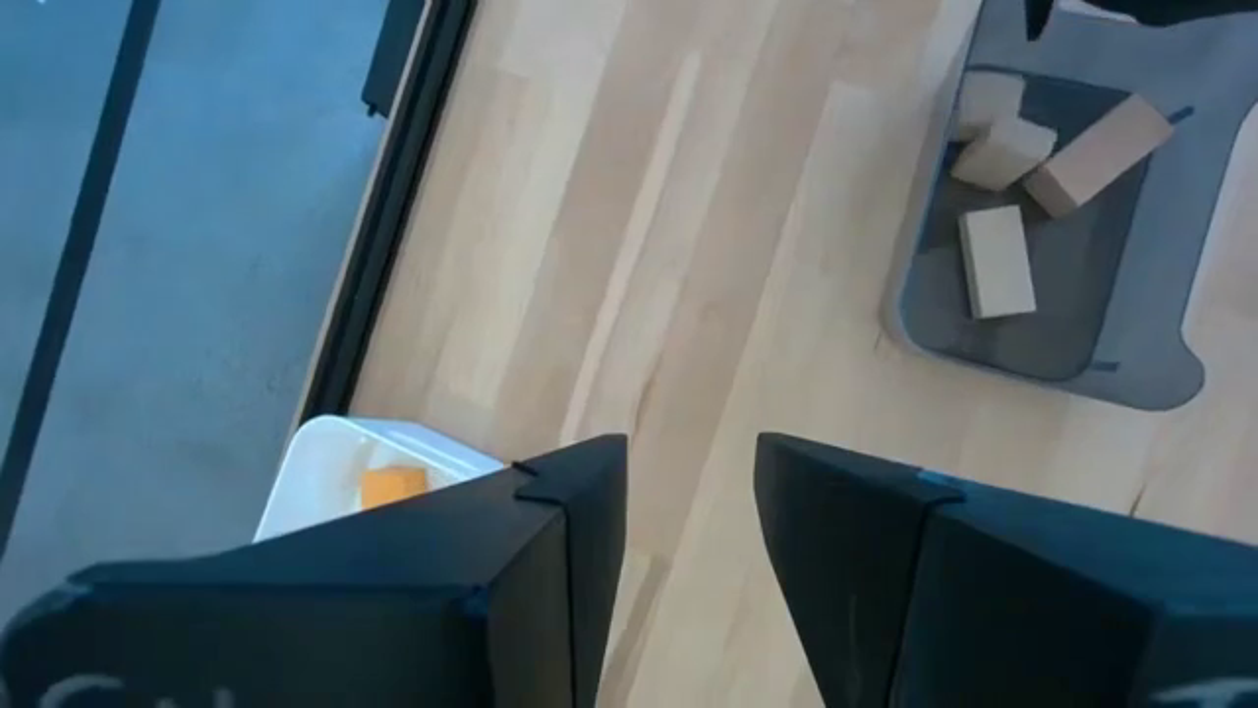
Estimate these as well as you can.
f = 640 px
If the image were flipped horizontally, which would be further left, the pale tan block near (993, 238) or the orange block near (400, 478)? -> the pale tan block
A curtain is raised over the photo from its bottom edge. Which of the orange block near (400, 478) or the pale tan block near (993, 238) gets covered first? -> the orange block
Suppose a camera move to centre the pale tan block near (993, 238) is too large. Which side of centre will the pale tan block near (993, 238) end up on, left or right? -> left
